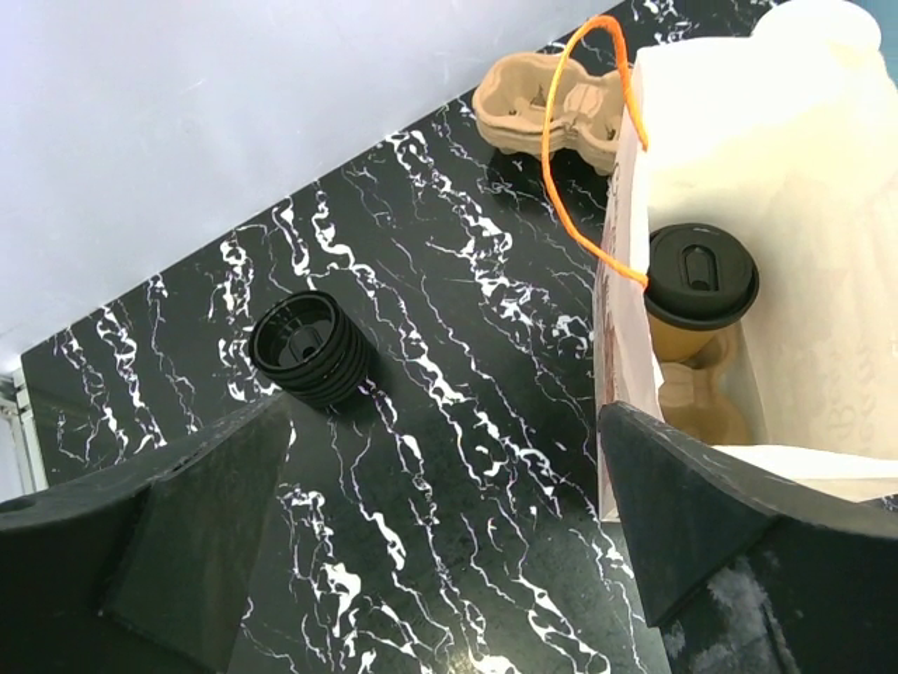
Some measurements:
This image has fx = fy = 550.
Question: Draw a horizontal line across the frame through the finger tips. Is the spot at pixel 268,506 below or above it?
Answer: below

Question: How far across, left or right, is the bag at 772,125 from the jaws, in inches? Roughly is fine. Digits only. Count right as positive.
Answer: 7

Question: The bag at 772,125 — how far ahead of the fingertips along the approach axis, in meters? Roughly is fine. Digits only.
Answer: 0.21

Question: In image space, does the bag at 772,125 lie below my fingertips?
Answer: no

